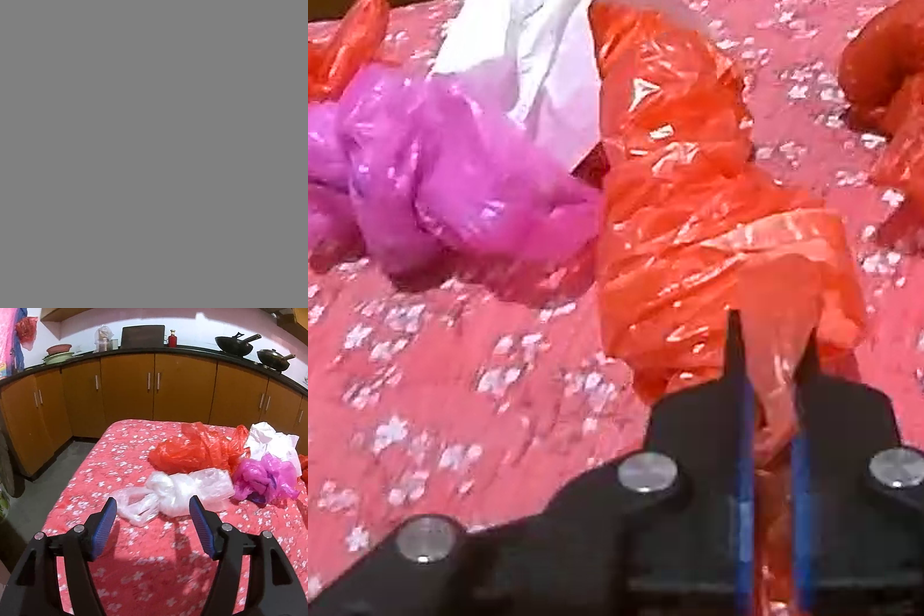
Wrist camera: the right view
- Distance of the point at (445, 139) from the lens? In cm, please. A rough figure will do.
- 23 cm.
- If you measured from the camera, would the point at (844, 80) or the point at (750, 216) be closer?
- The point at (750, 216).
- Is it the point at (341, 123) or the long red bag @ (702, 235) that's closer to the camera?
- The long red bag @ (702, 235).
